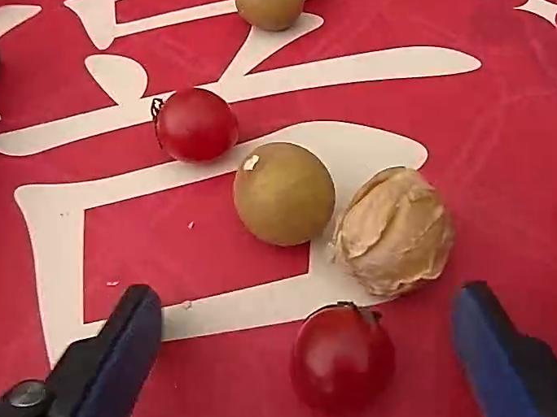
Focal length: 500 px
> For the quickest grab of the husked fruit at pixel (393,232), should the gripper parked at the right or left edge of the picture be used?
Right.
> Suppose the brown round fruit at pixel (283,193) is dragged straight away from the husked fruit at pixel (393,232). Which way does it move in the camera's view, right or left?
Left.
